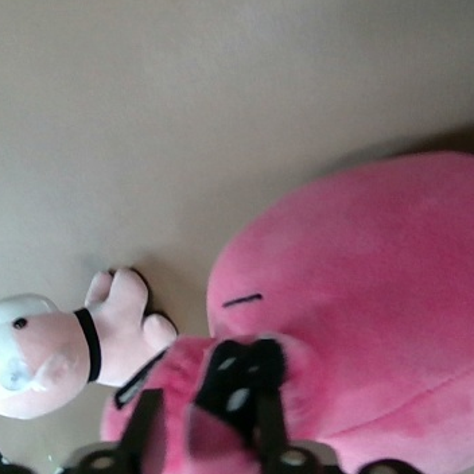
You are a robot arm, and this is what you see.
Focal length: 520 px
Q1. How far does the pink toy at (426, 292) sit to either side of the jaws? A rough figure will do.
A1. Best guess: 3 inches right.

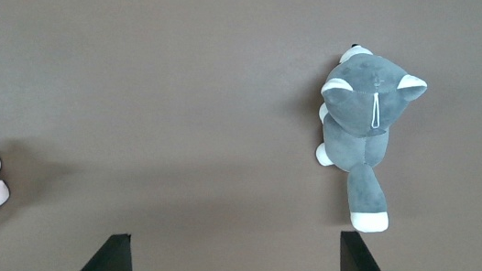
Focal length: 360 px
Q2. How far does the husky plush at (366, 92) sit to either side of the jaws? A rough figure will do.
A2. Best guess: 6 inches right.

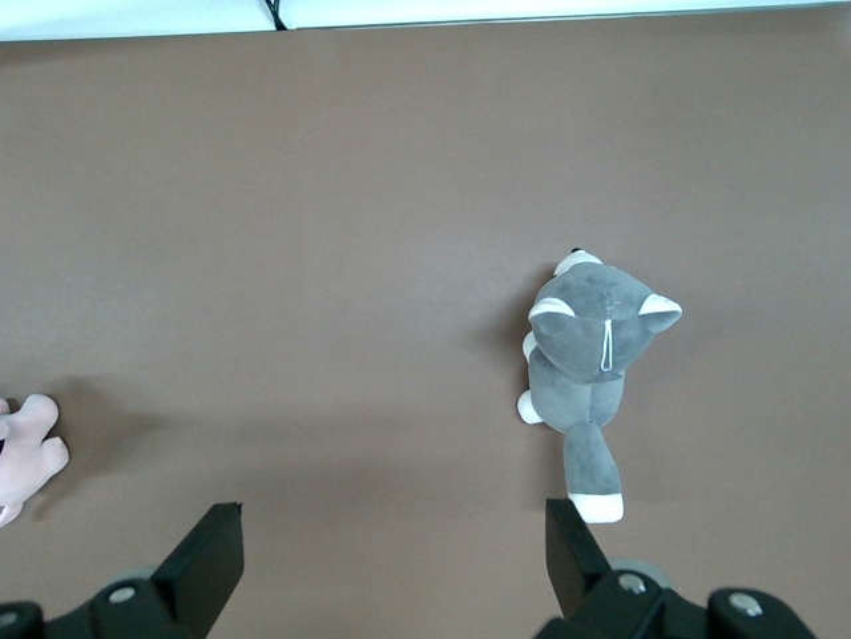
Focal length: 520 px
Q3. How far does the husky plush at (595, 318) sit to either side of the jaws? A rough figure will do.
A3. Best guess: 6 inches right.

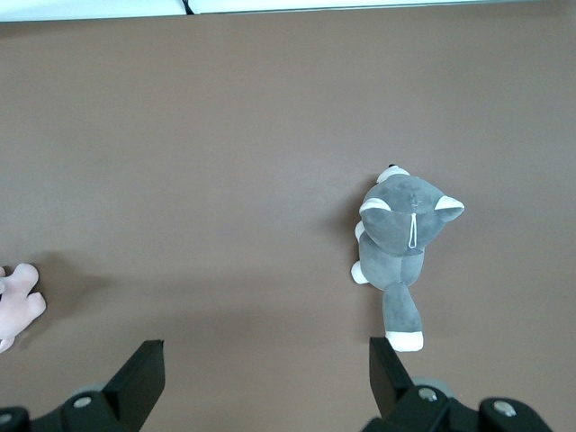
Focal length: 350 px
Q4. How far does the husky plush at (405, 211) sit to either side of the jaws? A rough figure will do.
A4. Best guess: 7 inches right.

